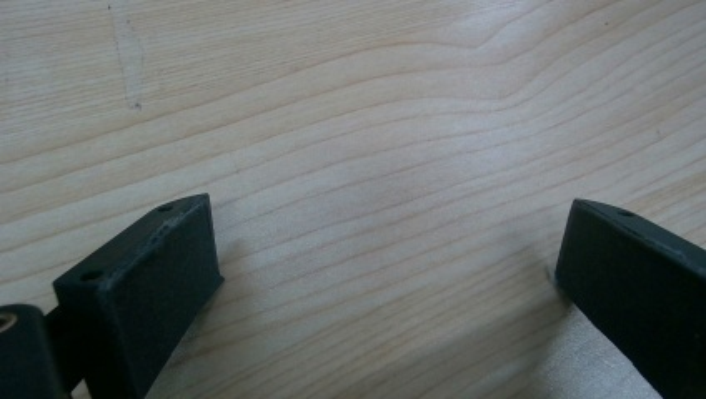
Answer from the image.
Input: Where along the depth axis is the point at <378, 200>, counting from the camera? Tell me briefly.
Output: The z-distance from the camera to the point at <378, 200> is 108 millimeters.
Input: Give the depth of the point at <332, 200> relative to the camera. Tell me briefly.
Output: The point at <332, 200> is at a depth of 108 millimeters.
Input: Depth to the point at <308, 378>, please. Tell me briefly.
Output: The depth of the point at <308, 378> is 88 millimeters.
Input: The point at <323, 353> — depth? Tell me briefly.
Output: The camera is separated from the point at <323, 353> by 90 millimeters.
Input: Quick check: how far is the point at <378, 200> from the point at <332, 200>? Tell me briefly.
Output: The estimated distance from the point at <332, 200> to the point at <378, 200> is 14 millimeters.
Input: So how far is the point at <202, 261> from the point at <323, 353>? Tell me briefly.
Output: The point at <202, 261> and the point at <323, 353> sit about 37 millimeters from each other.
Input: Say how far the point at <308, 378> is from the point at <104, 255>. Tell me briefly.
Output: The estimated distance from the point at <104, 255> to the point at <308, 378> is 54 millimeters.
